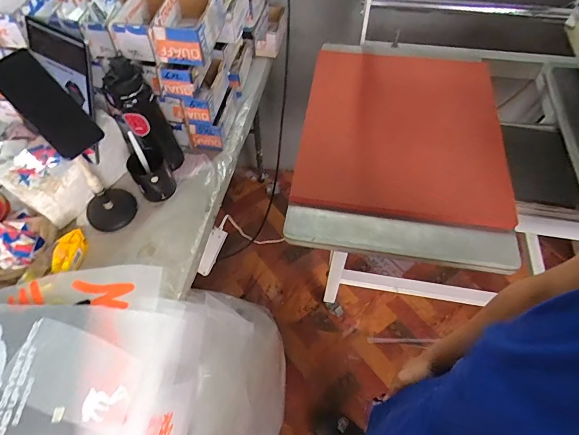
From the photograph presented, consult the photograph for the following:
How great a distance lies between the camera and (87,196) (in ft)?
2.636

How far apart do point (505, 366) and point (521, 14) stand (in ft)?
3.383

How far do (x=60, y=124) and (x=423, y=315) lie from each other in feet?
4.641

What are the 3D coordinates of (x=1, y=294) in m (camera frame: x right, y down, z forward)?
(-0.530, 0.141, 0.656)

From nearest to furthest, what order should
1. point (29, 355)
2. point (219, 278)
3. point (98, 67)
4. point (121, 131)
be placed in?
1. point (29, 355)
2. point (98, 67)
3. point (121, 131)
4. point (219, 278)

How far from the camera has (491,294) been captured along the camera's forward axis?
1.294 m

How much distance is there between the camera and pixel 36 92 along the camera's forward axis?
0.544m

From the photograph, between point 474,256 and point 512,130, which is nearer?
point 474,256

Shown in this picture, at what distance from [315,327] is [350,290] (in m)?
0.207

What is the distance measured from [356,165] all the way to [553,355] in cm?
81.0

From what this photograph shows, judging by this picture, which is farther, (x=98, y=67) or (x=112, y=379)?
(x=98, y=67)

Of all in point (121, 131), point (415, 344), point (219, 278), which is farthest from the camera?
point (219, 278)

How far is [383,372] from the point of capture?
4.470 ft

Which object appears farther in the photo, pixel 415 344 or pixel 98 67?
pixel 415 344

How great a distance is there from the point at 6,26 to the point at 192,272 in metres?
0.613

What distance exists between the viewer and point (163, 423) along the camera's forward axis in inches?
25.03

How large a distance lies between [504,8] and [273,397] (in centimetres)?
127.3

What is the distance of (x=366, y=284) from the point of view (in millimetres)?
1339

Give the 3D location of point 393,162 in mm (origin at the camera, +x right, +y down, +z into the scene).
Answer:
(279, -148, 997)

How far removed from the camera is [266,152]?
6.278ft

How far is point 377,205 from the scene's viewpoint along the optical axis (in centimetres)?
105.9

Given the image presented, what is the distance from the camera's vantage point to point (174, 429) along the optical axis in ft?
2.175

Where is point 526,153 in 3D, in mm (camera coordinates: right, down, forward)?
(606, -164, 960)
